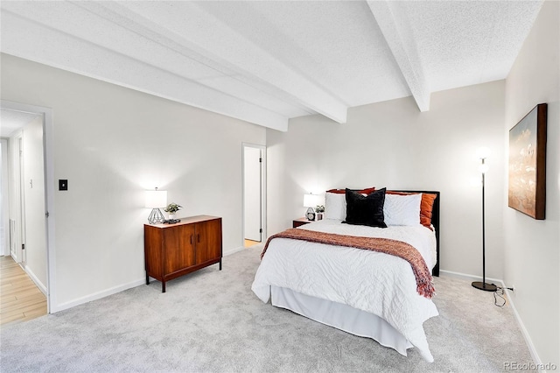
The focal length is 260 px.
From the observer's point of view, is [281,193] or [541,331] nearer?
[541,331]

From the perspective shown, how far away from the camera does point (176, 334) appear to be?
2264mm

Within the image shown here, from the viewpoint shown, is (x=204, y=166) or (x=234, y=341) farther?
(x=204, y=166)

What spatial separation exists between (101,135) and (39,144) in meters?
0.78

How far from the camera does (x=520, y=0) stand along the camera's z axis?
1.82m

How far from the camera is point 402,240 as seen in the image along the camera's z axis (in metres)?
2.53

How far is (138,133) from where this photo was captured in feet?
10.9

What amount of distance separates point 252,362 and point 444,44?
3.13m

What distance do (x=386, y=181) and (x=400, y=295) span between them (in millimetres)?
2393

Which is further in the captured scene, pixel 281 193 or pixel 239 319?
pixel 281 193

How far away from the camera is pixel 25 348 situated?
81.9 inches

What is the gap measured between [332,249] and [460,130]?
2.59 metres

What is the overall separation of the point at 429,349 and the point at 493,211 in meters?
2.29

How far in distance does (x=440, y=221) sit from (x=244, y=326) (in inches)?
116

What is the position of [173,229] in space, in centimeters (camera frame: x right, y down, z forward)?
(-130, 53, 322)

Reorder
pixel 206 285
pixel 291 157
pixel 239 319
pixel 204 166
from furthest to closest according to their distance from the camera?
pixel 291 157, pixel 204 166, pixel 206 285, pixel 239 319

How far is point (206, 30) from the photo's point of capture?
80.2 inches

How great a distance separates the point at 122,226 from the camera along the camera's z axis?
10.5 feet

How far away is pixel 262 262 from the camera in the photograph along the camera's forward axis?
2.76m

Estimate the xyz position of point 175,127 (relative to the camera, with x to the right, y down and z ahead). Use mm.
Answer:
(-1493, -843, 3752)

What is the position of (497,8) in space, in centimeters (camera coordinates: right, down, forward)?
(157, -129, 190)

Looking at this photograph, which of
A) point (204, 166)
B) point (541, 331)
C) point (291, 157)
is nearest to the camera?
point (541, 331)

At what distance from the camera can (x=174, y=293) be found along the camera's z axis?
307 centimetres
